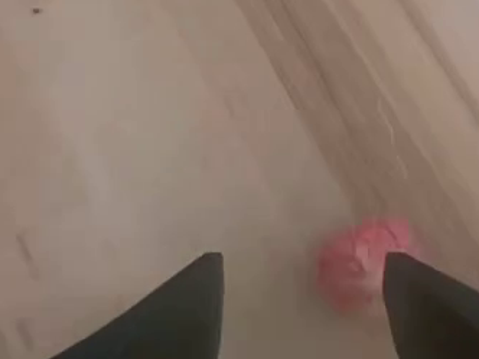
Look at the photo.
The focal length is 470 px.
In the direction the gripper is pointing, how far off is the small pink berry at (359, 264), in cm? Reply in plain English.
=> The remaining forward travel before the fingers are even with the small pink berry at (359, 264) is 1.1 centimetres.
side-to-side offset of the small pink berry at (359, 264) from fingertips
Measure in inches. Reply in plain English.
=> Measured left/right from the fingertips, the small pink berry at (359, 264) sits 0.6 inches right.
